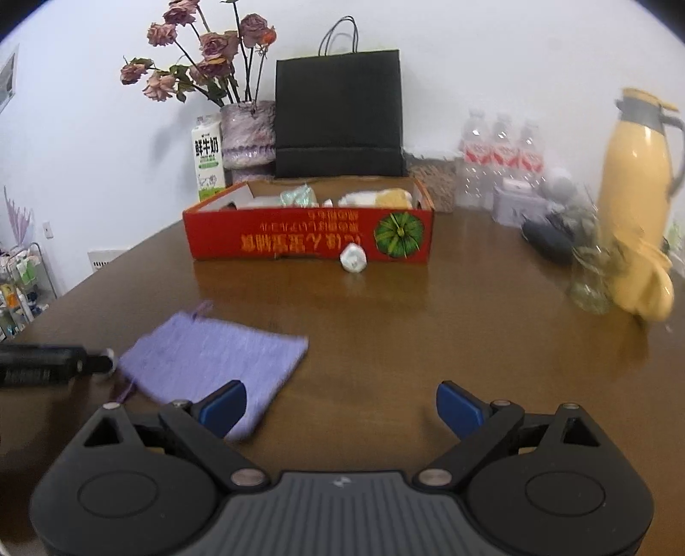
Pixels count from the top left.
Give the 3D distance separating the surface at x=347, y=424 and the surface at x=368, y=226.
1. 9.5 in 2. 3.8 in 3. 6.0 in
1.

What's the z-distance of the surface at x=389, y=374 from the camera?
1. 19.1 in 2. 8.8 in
2.

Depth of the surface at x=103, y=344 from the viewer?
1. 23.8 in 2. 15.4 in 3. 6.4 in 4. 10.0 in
4.

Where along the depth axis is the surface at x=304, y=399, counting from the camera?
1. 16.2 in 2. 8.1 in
2.

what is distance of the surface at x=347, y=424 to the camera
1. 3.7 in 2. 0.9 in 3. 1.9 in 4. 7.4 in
4.

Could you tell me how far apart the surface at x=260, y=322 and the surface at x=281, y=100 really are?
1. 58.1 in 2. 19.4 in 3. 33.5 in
2.

